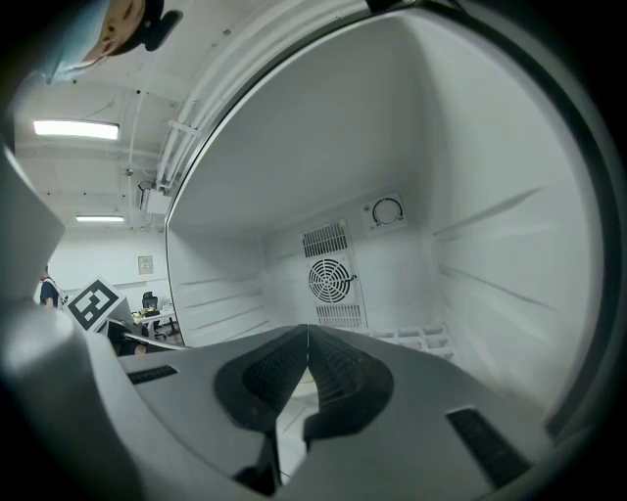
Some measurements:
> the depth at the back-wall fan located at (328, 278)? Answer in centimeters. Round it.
26 cm
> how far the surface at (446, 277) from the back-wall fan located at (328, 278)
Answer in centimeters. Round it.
18 cm
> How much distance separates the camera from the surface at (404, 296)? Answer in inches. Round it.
8 in
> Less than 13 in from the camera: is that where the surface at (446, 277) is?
Yes
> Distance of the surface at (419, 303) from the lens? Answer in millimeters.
187 mm
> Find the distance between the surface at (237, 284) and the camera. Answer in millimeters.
290 mm
